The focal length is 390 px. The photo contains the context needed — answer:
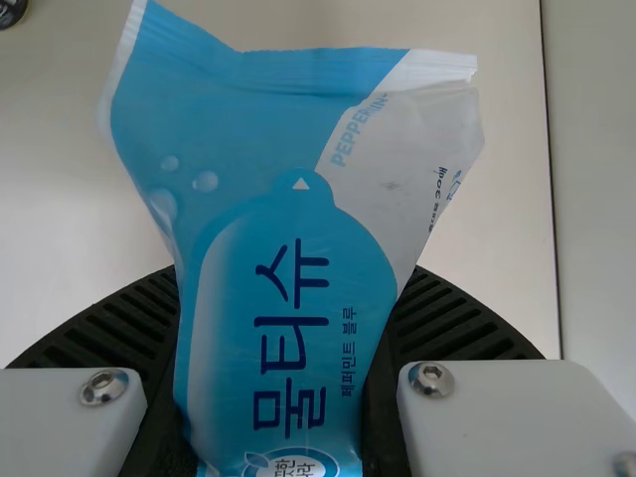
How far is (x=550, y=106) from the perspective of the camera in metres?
0.18

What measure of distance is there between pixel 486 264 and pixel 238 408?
161 mm

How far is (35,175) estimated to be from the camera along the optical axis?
15.2 centimetres

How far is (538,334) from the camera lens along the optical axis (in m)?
0.21

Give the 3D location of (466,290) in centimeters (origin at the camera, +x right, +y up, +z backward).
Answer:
(7.5, -2.7, -19.7)

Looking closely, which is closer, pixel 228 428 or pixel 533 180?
pixel 228 428

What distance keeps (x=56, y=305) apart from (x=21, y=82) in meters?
0.09

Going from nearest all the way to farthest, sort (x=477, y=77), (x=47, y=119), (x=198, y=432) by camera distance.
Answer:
1. (x=198, y=432)
2. (x=47, y=119)
3. (x=477, y=77)

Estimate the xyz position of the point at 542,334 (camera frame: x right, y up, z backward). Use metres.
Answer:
(0.123, -0.053, -0.213)

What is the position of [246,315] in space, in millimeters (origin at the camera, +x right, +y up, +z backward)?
(-13, -14, -70)

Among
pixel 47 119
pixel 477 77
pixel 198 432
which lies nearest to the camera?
pixel 198 432

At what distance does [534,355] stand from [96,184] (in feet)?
0.53

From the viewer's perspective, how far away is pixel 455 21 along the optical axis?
0.17m

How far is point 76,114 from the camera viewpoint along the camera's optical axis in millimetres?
149

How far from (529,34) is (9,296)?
25.1 centimetres

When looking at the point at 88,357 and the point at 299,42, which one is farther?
the point at 299,42

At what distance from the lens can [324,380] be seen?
7.3 centimetres

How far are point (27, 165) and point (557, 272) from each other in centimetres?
25.1

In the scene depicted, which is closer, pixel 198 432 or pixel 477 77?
pixel 198 432

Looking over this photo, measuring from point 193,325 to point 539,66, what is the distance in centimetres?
18.7

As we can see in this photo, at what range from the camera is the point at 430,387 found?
0.199ft

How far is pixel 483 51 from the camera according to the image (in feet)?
0.56

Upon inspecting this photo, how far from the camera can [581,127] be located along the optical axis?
0.565 feet
